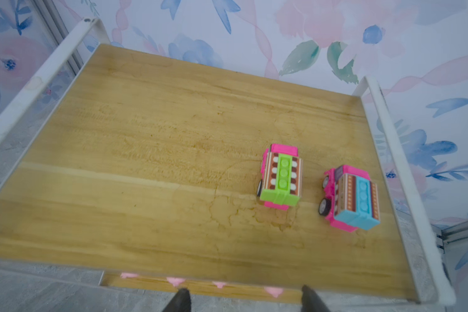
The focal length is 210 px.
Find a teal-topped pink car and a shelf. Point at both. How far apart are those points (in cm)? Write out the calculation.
Teal-topped pink car: at (352, 198), depth ≈ 13.8 cm
Shelf: at (156, 156), depth ≈ 16.6 cm
Difference in the image plane ≈ 14.4 cm
Depth difference = 16.6 − 13.8 = 2.8 cm
Straight-line distance = √(difference in the image plane² + depth difference²) = √(14.4² + 2.8²) = 14.7 cm
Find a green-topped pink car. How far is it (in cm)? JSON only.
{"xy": [282, 175], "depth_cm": 13.7}
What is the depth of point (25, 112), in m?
0.138
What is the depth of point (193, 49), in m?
0.478
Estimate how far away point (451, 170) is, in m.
0.469
